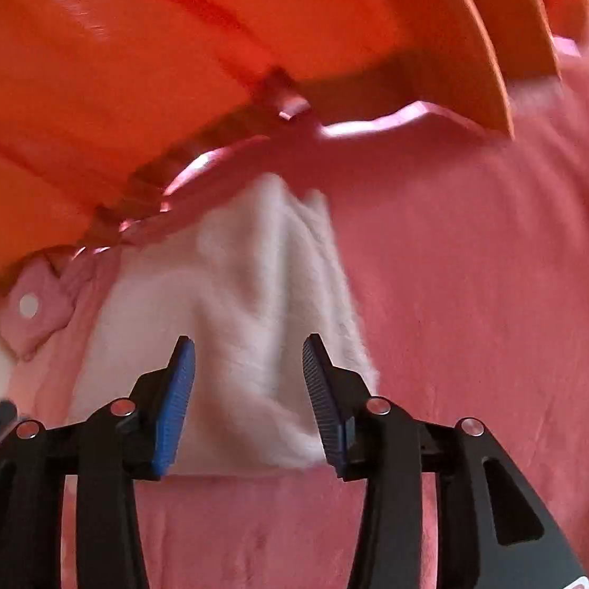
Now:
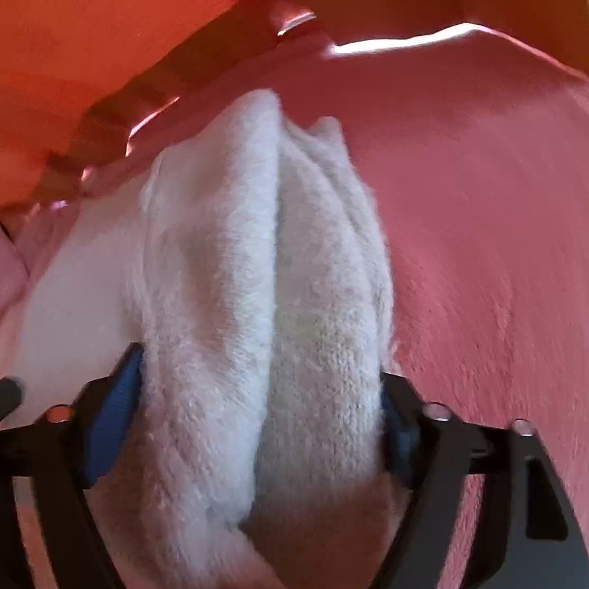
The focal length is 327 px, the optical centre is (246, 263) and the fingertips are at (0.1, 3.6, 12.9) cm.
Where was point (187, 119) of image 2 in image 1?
[214, 184]
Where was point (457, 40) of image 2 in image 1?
[411, 116]
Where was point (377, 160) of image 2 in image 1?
[347, 216]
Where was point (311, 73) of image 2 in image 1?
[306, 152]
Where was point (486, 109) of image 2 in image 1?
[426, 172]
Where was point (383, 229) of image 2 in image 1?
[346, 269]
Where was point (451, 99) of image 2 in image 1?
[402, 167]
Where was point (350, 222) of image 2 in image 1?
[326, 267]
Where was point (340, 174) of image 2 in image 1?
[322, 233]
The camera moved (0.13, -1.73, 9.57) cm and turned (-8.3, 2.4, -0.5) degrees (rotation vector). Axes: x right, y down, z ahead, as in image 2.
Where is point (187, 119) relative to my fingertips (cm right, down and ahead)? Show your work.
Match in image 1: (214, 184)
Lens distortion: too large to triangulate
Estimated depth ≈ 31.0 cm
Right of the camera ≈ -6.1 cm
Down from the camera ≈ -14.9 cm
Offset = (right, down, depth) - fingertips = (-6.1, -14.9, 31.0) - (0.1, 3.6, 12.9) = (-6.2, -18.5, 18.1) cm
Between the fingers? no
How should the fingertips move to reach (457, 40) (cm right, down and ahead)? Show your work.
Match in image 1: (411, 116)
Lens distortion: too large to triangulate
Estimated depth ≈ 16.0 cm
Right of the camera ≈ 15.6 cm
Down from the camera ≈ -16.5 cm
Offset = (right, down, depth) - fingertips = (15.6, -16.5, 16.0) - (0.1, 3.6, 12.9) = (15.5, -20.1, 3.1) cm
Between the fingers? no
